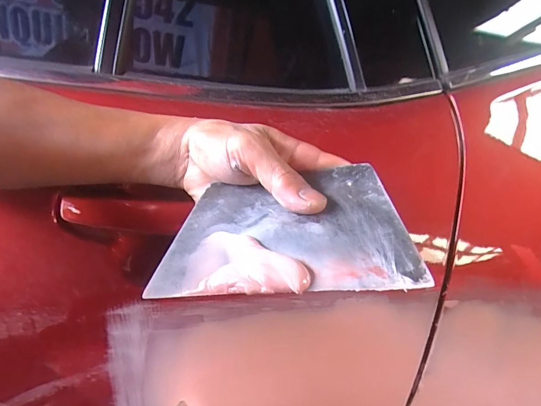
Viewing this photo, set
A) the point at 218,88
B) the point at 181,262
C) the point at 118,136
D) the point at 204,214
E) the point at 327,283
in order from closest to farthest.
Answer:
the point at 327,283 → the point at 181,262 → the point at 204,214 → the point at 118,136 → the point at 218,88

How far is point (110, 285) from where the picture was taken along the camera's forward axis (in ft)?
0.961

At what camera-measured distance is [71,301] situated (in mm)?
292

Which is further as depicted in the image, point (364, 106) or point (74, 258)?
point (364, 106)

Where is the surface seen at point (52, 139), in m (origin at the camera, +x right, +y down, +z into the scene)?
(-0.148, -0.043, 0.242)

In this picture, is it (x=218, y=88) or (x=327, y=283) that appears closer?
(x=327, y=283)

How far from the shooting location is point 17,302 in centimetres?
28.8

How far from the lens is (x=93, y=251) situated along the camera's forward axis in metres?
0.294

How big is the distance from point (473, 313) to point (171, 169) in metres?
0.291

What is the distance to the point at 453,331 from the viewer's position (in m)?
0.301

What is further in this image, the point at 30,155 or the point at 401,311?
the point at 401,311

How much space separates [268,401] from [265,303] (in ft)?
0.291

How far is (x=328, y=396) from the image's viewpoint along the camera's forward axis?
11.64 inches

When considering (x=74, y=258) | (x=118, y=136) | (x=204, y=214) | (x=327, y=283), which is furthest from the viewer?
(x=74, y=258)

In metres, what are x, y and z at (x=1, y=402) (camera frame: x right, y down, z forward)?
(-0.239, 0.177, 0.304)

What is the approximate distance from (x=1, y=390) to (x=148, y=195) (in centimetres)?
22.2

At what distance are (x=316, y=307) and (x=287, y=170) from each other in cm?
14.7

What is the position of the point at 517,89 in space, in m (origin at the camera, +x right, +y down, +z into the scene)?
(0.255, -0.117, 0.353)

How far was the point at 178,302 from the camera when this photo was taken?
29.8 cm

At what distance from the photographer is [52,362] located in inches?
11.65

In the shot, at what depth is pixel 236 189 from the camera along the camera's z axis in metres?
0.236

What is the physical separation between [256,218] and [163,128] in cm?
10.8

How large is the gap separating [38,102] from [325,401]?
32.9cm
